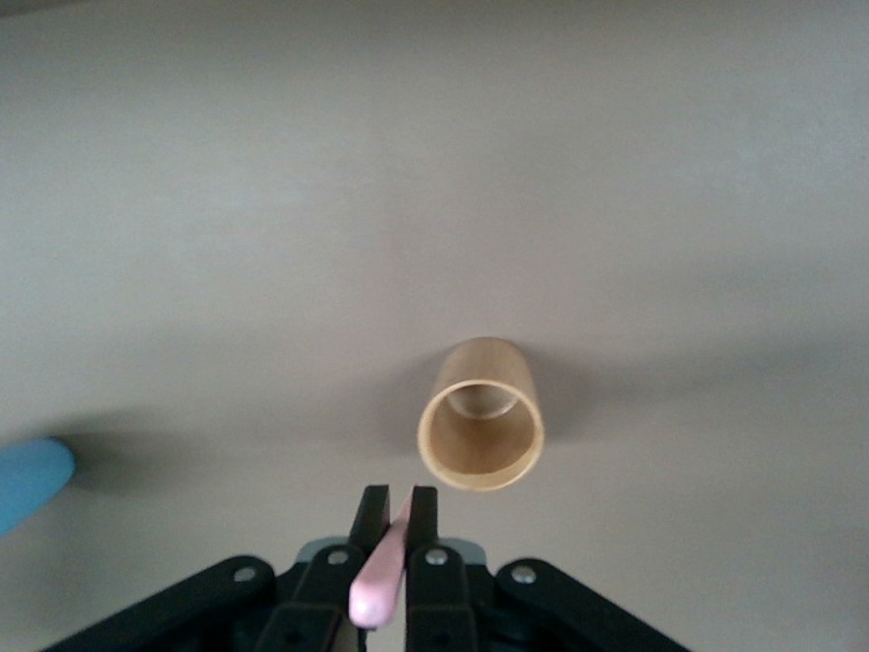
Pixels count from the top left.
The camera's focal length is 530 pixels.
Could you estimate how far the tan cup is from the camera? Use millimeters. No need to be exact.
Roughly 453 millimetres.
Can you estimate how wide the tan cup actually is? Use millimeters. No need to be exact.
Roughly 82 millimetres.
